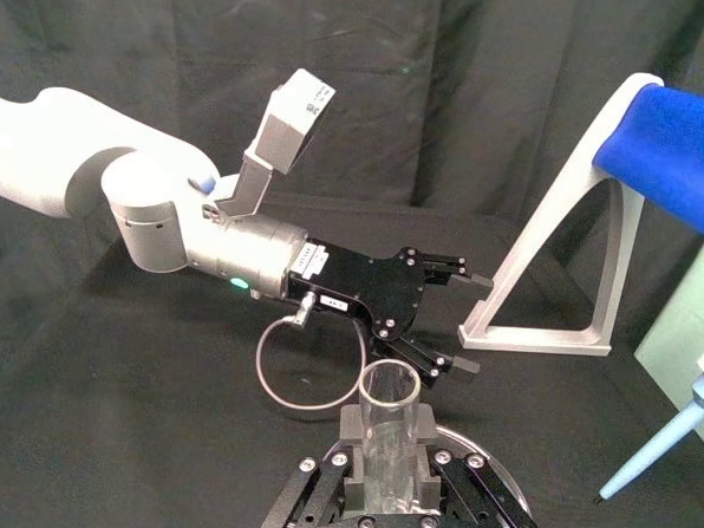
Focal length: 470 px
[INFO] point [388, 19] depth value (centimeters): 65.3
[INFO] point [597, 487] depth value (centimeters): 36.7
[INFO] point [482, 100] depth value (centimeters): 71.7
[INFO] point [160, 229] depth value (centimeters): 34.5
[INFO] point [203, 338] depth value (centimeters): 44.5
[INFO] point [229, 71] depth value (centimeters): 70.1
